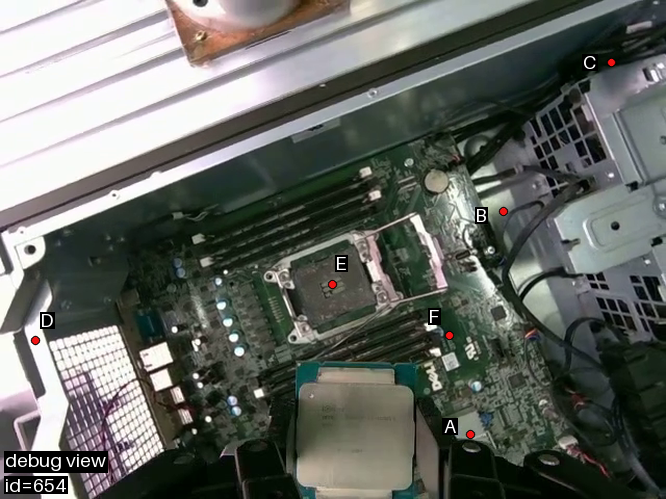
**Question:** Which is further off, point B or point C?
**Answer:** point B

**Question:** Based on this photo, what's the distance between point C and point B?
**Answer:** 13.3 cm

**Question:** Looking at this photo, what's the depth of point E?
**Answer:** 34.7 cm

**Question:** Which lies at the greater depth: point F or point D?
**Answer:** point F

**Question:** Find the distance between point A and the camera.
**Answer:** 33.7 cm

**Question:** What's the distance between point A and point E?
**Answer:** 16.7 cm

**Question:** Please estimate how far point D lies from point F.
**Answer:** 28.8 cm

